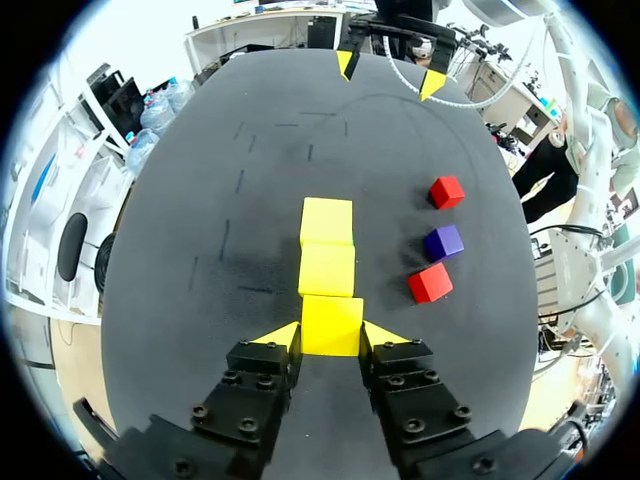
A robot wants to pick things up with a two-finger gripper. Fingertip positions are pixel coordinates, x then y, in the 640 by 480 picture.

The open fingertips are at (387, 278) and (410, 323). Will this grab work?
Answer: No

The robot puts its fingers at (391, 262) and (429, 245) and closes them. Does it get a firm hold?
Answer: No

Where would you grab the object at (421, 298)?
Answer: [[409, 261], [432, 313]]

